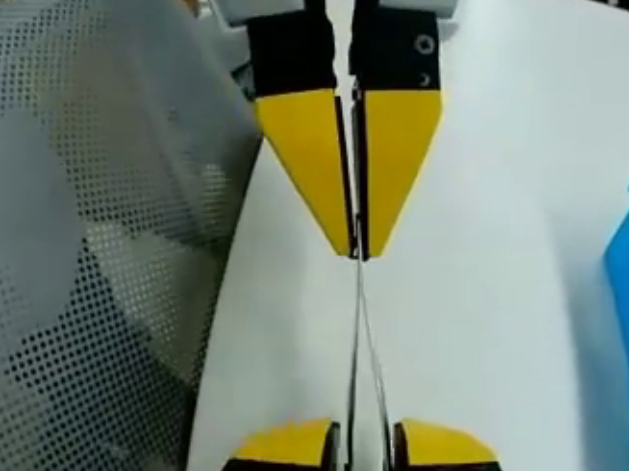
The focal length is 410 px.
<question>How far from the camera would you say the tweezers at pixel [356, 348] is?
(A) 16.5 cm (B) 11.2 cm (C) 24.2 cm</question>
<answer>A</answer>
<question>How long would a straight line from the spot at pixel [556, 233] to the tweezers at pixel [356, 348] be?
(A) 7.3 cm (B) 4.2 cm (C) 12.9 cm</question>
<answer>C</answer>
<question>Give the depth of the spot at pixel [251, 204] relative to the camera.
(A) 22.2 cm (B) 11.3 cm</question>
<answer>A</answer>
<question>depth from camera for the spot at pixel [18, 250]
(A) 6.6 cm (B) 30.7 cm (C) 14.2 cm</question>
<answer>C</answer>
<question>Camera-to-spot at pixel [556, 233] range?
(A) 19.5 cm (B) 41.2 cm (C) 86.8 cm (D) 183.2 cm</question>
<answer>A</answer>
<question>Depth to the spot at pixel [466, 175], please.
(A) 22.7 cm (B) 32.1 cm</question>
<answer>A</answer>
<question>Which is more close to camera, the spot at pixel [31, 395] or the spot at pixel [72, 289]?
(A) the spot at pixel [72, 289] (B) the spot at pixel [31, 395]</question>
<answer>B</answer>
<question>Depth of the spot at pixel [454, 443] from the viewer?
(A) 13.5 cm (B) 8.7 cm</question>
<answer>B</answer>
